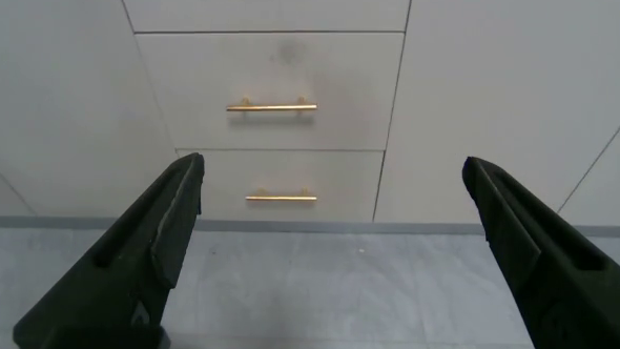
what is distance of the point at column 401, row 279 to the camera Approx. 75.7 cm
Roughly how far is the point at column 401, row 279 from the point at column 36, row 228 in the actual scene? Approx. 91.2 cm
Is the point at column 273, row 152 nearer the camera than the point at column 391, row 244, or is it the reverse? The point at column 273, row 152
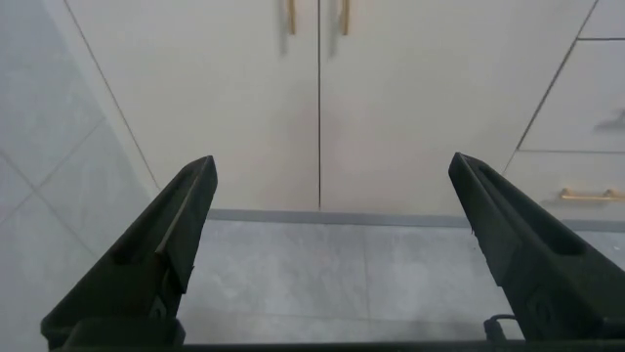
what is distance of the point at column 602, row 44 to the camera Approx. 48.6 cm
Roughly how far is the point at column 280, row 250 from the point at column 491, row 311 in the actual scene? Approx. 51.9 cm
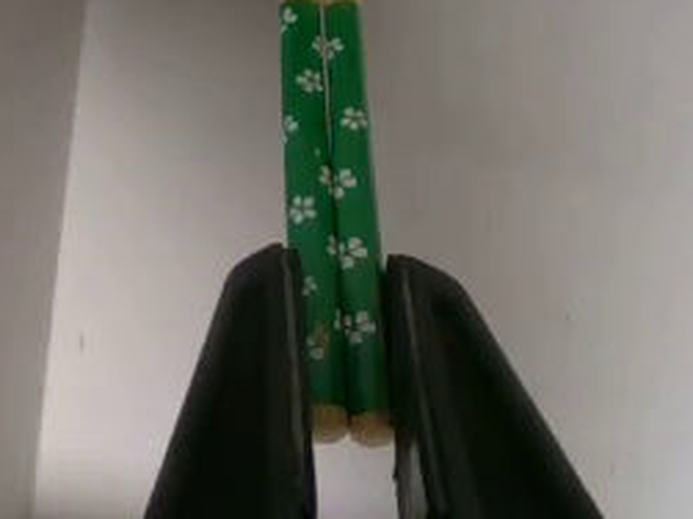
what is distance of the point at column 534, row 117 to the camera Approx. 28.8 cm
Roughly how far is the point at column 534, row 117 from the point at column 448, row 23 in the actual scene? Approx. 3.9 cm
